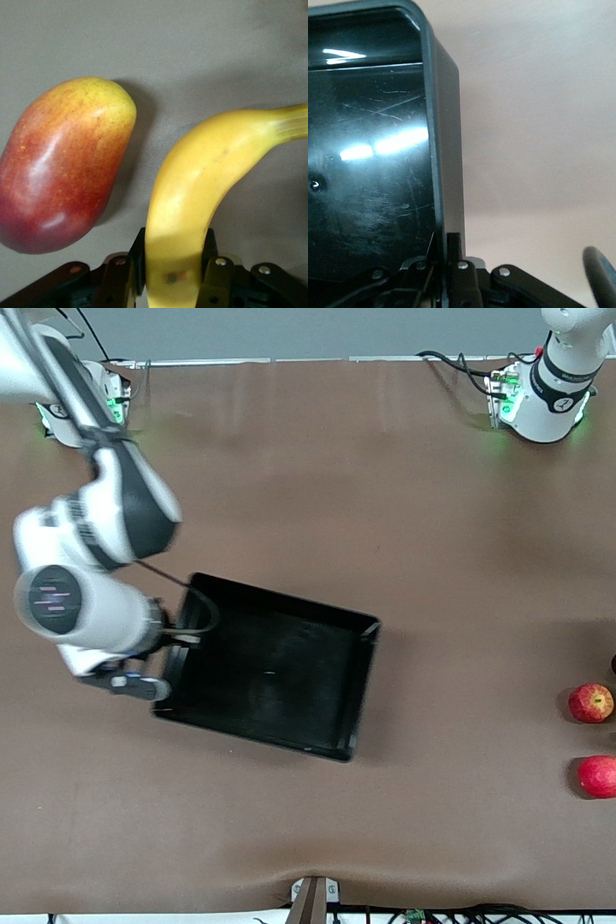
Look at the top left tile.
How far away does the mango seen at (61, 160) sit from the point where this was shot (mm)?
The mango seen at (61, 160) appears at a camera distance of 127 millimeters.
